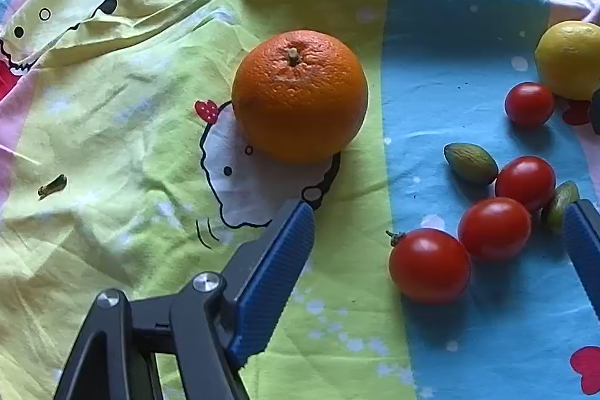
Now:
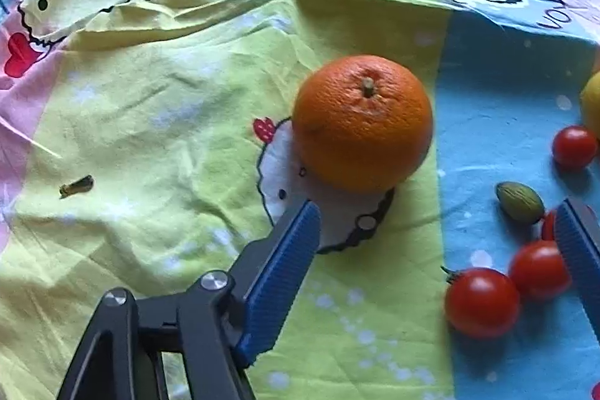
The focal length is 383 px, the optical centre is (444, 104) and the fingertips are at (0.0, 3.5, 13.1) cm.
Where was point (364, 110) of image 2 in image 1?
[289, 78]
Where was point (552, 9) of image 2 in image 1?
out of view
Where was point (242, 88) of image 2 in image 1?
[187, 76]
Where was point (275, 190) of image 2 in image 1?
[220, 167]
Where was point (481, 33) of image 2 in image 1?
[423, 3]
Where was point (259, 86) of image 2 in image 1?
[202, 73]
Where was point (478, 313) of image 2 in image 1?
[424, 275]
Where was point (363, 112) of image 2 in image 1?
[288, 80]
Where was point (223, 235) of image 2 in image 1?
[166, 207]
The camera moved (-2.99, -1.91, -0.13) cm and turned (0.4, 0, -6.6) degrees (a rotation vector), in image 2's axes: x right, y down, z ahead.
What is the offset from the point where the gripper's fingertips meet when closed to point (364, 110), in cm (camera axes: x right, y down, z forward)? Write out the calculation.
Match in image 1: (289, 78)
Lens distortion: too large to triangulate
Depth by eye ≈ 14.9 cm
Right of the camera = (x - centre x) × depth / focal length = (364 - 444) × 14.9 / 383 = -3.1 cm
Down from the camera = (y - centre y) × depth / focal length = (110 - 104) × 14.9 / 383 = 0.2 cm
Offset = (right, down, depth) - fingertips = (-3.1, 0.2, 14.9) - (0.0, 3.5, 13.1) = (-3.1, -3.3, 1.8) cm
Between the fingers? no
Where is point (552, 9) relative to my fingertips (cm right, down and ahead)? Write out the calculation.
Match in image 1: out of view, so can't triangulate
Depth by eye ≈ 31.0 cm
Right of the camera ≈ 9.2 cm
Down from the camera ≈ -8.1 cm
Offset = (right, down, depth) - fingertips = (9.2, -8.1, 31.0) - (0.0, 3.5, 13.1) = (9.2, -11.6, 17.9) cm
Between the fingers? no
